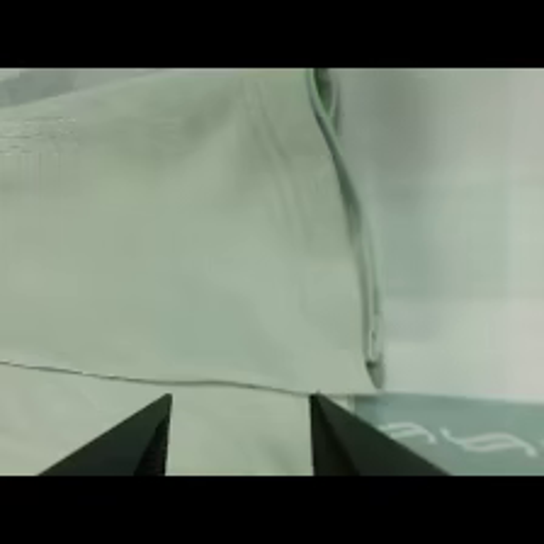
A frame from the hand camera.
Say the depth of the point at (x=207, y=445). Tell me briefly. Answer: Looks like 303 millimeters.
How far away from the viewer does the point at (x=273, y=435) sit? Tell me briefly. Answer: Looks like 274 millimeters.
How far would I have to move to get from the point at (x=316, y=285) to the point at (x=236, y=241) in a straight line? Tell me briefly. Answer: About 38 millimeters apart.
